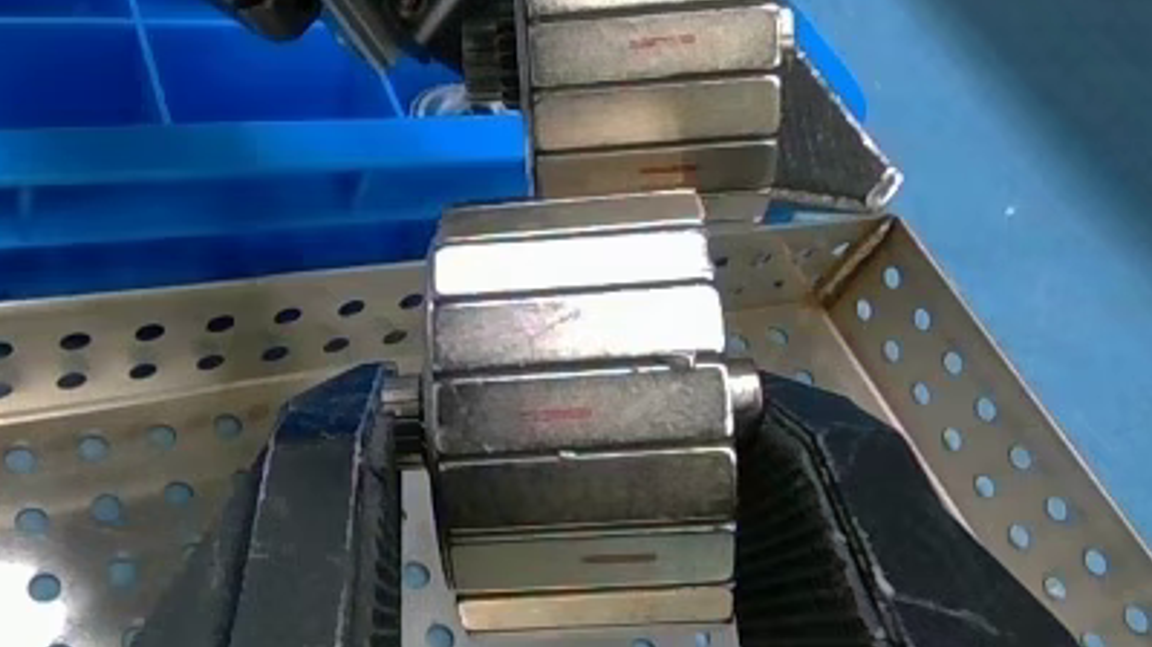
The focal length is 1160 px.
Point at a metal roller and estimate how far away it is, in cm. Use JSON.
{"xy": [576, 431], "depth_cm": 8.2}
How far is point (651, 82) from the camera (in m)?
0.097
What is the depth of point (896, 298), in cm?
32.0
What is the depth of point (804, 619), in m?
0.076
